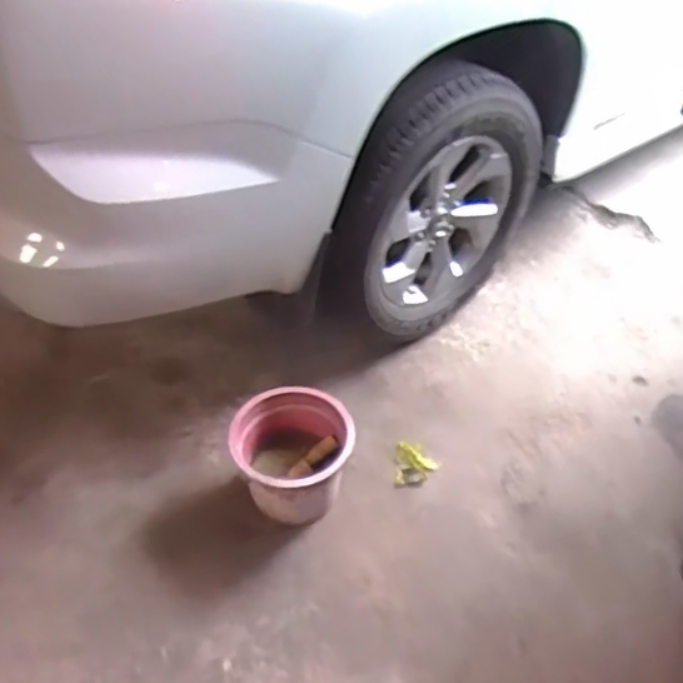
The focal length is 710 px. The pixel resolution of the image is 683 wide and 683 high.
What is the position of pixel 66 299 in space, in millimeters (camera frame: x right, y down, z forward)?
(-482, -74, 1255)

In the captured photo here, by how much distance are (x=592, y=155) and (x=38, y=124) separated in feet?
5.489

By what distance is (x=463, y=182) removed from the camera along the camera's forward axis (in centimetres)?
179.0

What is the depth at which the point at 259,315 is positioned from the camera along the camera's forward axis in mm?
1960

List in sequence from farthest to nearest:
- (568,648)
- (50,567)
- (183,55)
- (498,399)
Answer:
(498,399), (50,567), (568,648), (183,55)

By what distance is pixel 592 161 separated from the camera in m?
2.168

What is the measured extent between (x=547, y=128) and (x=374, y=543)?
122.8 cm

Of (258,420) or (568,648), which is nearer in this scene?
(568,648)

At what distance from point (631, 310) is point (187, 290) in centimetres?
133.2

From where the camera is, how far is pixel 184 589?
1494mm

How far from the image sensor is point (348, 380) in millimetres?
1842

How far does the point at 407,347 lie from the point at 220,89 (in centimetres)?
101.2

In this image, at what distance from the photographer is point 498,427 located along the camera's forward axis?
72.42 inches

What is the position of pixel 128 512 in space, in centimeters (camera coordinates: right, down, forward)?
(-49.1, 39.3, 164.4)

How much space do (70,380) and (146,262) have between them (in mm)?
861

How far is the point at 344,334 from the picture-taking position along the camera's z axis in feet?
6.483

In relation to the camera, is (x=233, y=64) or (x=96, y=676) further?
(x=96, y=676)

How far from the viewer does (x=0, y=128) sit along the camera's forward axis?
3.371ft

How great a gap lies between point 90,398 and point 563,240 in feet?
4.920

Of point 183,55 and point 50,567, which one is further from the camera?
point 50,567

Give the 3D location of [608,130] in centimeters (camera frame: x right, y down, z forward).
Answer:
(82.7, -65.3, 221.3)

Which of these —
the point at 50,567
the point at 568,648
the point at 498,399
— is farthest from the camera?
the point at 498,399

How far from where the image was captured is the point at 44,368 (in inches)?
77.36
